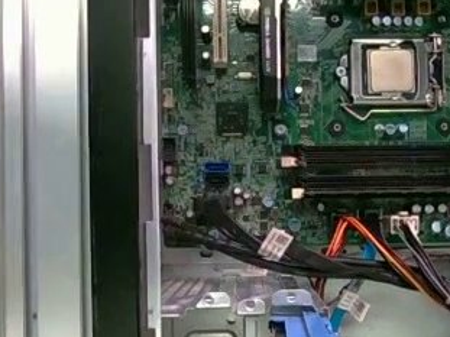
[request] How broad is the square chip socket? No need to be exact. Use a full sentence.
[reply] The width of the square chip socket is 62 mm.
